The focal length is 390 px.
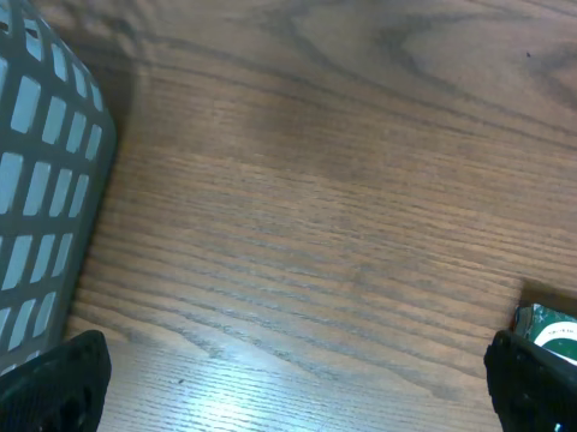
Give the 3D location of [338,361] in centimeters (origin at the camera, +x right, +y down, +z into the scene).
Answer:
(3.5, 10.4, 27.6)

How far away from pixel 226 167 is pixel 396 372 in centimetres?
19.1

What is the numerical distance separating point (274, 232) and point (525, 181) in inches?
7.32

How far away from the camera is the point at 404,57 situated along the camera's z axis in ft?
0.945

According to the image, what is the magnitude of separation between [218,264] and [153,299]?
5.3cm

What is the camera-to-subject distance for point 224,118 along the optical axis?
29.0 cm

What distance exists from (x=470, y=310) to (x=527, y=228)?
0.236 ft

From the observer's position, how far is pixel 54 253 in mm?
223

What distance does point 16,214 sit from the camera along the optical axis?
178mm

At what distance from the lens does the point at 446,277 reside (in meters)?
0.277

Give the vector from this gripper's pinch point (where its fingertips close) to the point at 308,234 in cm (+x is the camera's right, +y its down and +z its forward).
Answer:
(1.4, -2.1, 18.7)

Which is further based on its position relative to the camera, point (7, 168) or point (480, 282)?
point (480, 282)

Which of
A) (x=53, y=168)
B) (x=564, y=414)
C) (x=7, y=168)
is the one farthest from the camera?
(x=53, y=168)

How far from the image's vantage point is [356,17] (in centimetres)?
29.1

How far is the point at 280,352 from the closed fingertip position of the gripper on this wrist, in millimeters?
193

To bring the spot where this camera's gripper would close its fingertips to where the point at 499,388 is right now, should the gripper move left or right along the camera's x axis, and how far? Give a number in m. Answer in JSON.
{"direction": "right", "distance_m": 0.046}

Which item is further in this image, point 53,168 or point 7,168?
point 53,168

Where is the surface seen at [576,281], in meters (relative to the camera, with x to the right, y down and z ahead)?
(0.206, 0.047, 0.273)

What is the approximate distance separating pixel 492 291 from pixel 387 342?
8.3 centimetres

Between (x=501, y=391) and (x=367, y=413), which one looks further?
(x=367, y=413)

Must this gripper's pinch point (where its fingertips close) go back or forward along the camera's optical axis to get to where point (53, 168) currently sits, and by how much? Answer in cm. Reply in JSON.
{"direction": "forward", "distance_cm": 10.5}

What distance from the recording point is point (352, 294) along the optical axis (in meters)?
0.278

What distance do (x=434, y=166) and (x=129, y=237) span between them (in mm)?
229

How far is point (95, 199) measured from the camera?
0.896ft

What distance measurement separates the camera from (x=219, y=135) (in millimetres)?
289

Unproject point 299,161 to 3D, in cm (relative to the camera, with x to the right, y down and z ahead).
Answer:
(0.8, -4.0, 28.6)

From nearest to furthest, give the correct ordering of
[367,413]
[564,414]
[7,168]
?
[564,414] → [7,168] → [367,413]
